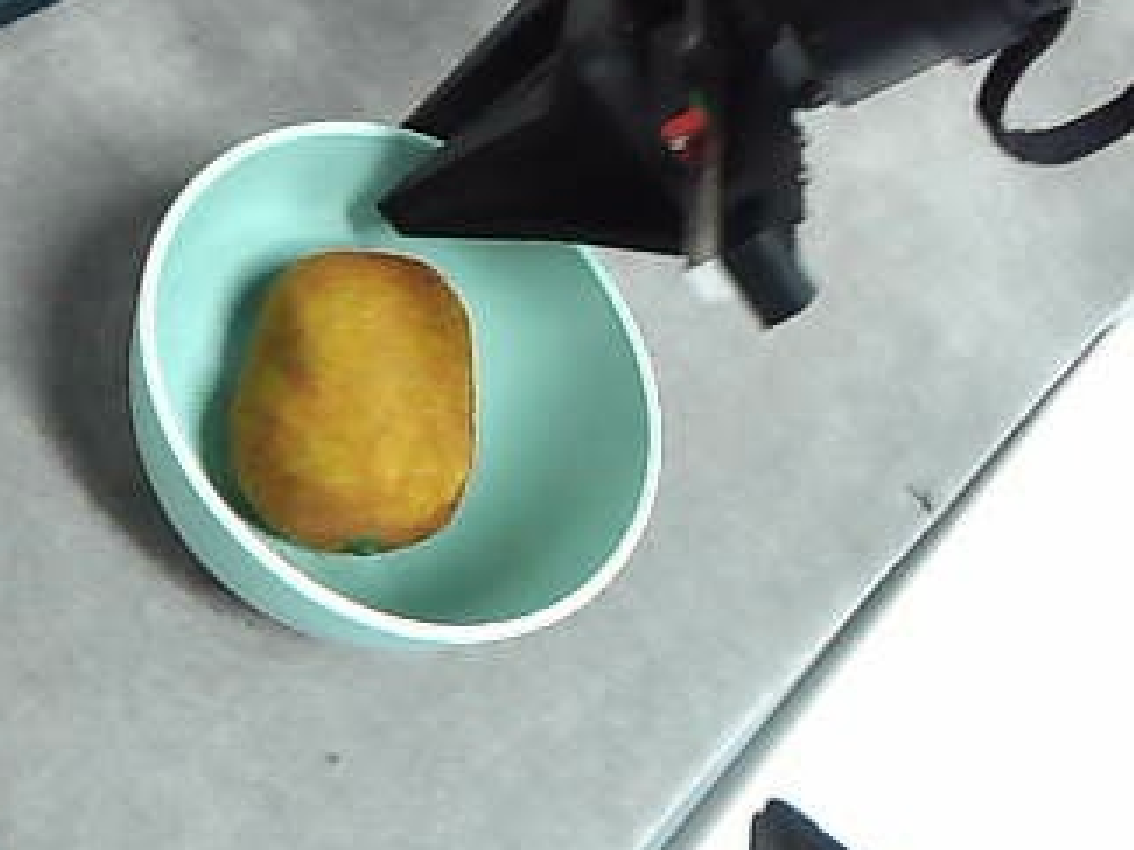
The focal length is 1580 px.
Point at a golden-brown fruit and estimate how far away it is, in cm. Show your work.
Pixel: (358, 397)
Edge pixels: (353, 253), (353, 550)
Size in pixels = 550 − 253 = 297 px
True size ≈ 6.7 cm
Depth = focal length × true size ÷ size in pixels = 1580 × 6.7 ÷ 297 = 35.6 cm
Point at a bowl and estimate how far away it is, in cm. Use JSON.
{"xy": [551, 519], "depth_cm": 35.9}
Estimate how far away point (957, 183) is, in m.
0.526
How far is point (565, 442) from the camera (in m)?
0.371
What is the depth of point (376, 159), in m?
0.364
